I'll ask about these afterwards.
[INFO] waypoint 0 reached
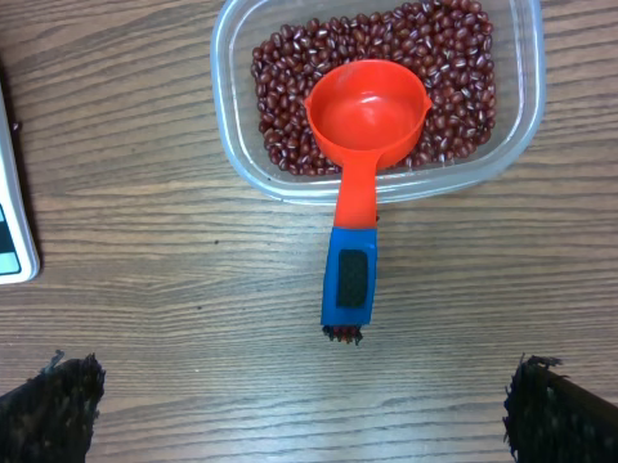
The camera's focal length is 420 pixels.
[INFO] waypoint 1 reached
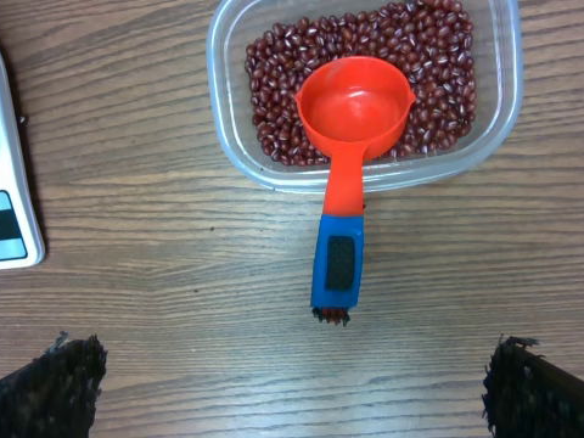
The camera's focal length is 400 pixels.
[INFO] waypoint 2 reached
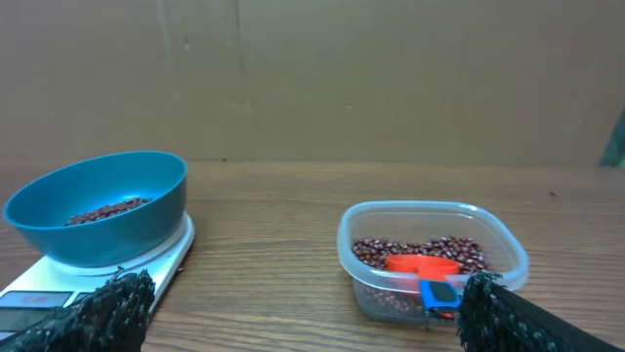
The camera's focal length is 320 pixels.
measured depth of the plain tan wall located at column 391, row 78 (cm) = 55.2
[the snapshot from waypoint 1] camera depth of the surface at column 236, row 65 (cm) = 23.1
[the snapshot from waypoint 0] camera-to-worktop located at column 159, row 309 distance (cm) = 31.4
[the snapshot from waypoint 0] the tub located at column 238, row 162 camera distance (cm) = 21.6
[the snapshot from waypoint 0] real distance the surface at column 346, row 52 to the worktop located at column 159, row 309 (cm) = 22.4
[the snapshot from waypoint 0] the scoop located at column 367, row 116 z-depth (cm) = 24.4
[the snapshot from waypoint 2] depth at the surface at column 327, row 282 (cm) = 34.5
